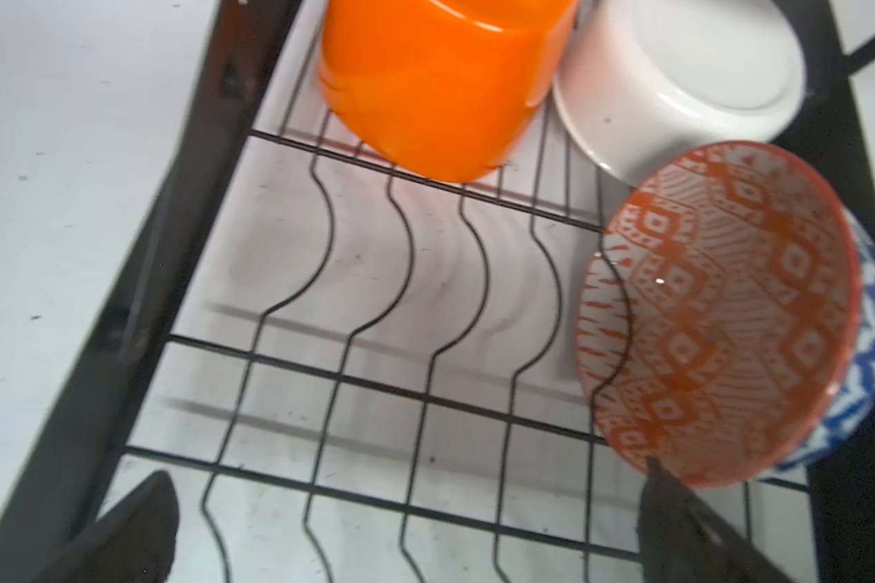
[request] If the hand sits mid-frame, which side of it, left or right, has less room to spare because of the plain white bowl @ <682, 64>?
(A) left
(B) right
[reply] B
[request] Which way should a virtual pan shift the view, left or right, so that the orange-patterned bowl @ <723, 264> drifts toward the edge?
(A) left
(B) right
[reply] A
